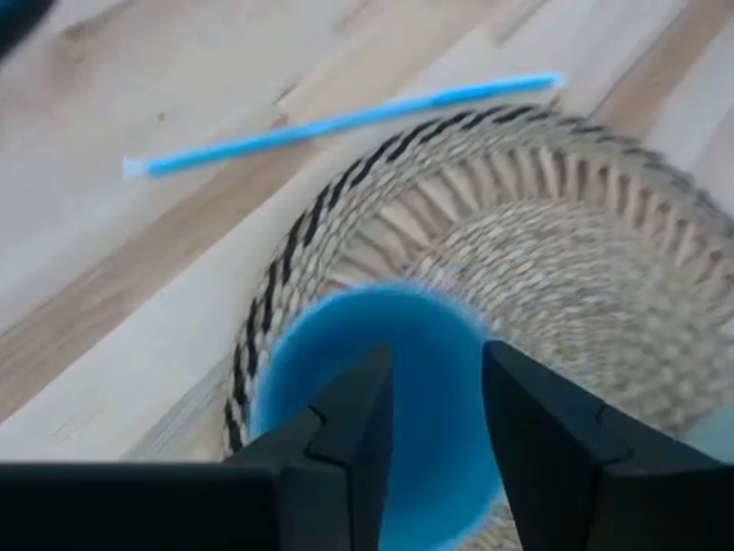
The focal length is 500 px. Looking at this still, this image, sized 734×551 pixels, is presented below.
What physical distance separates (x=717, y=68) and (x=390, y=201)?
0.317m

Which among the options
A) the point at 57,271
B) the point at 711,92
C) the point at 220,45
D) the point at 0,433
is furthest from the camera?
the point at 711,92

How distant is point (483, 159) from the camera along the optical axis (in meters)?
0.300

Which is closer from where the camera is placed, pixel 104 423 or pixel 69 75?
pixel 104 423

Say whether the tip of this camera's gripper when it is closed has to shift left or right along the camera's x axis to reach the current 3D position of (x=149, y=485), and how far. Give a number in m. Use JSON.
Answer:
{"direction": "left", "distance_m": 0.032}

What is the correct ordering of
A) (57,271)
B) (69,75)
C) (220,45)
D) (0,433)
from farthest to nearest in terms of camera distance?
(220,45)
(69,75)
(57,271)
(0,433)

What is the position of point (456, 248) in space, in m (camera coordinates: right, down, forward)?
(0.051, -0.015, 0.279)

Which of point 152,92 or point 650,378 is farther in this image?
point 650,378

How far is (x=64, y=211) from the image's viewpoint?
0.239m

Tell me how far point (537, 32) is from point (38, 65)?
305 millimetres

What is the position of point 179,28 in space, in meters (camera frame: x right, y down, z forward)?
(-0.103, -0.136, 0.278)

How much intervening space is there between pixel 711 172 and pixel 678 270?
0.313ft

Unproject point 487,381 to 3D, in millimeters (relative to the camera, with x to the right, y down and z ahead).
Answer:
(25, 22, 100)

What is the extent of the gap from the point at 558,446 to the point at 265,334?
0.189 meters

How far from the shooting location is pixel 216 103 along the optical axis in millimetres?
272

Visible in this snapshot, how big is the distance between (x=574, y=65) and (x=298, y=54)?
0.641 ft

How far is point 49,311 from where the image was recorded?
22.7cm

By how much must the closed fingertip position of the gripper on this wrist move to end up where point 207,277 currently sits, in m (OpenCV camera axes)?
(-0.094, -0.019, 0.139)

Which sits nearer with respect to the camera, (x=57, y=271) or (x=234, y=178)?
(x=57, y=271)

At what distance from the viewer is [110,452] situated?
0.717ft

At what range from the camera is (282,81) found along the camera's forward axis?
28.5 cm

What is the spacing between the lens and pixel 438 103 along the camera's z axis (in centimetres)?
30.5

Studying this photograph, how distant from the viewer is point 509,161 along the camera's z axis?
30.4cm

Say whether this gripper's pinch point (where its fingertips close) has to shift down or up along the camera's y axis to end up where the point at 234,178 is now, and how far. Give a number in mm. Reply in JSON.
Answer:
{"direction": "up", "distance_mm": 71}

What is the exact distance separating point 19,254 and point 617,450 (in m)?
0.256

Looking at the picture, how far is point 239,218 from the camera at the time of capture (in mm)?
259

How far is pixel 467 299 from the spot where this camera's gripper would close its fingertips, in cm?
16.8
